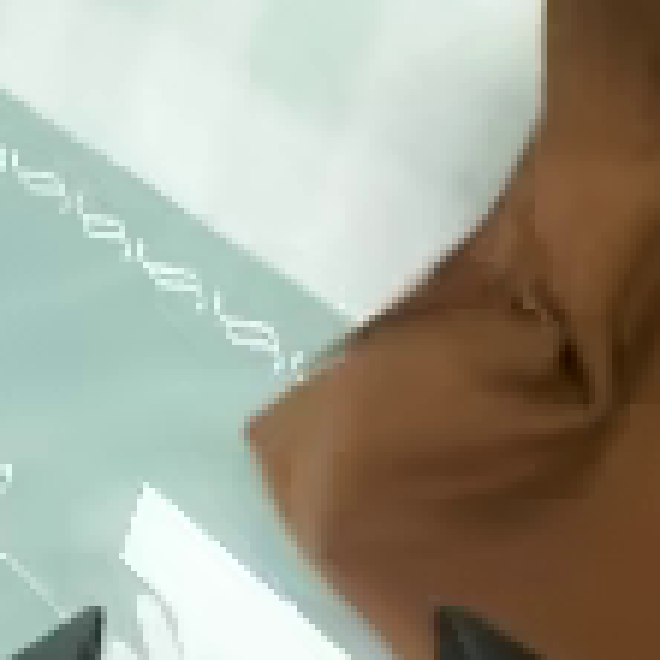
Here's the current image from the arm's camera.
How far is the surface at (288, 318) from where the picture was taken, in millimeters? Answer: ~358 mm
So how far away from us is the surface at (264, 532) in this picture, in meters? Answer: ~0.366 m
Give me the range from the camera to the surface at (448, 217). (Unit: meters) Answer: ~0.320 m
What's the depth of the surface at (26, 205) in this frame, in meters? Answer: ~0.443 m
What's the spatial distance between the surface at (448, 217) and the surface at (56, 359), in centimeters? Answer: ~16.5 cm
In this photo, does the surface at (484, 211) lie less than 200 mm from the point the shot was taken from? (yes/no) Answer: No
